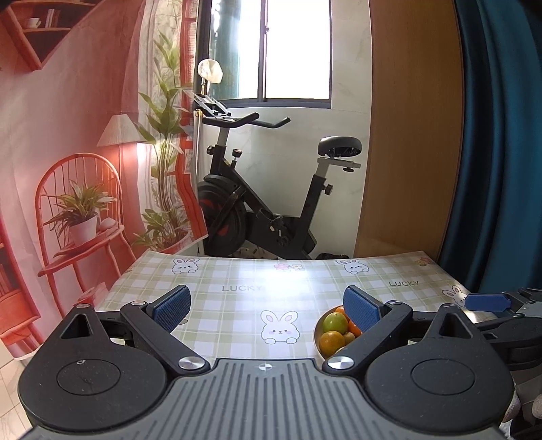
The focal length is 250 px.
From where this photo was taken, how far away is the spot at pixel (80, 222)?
2.4ft
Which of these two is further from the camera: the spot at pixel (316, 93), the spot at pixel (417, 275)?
the spot at pixel (316, 93)
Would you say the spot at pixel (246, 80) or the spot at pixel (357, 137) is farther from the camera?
the spot at pixel (246, 80)
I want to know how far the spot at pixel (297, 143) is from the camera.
4.7ft
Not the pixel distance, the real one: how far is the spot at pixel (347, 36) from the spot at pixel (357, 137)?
2.1ft
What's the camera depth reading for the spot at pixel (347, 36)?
3.7ft
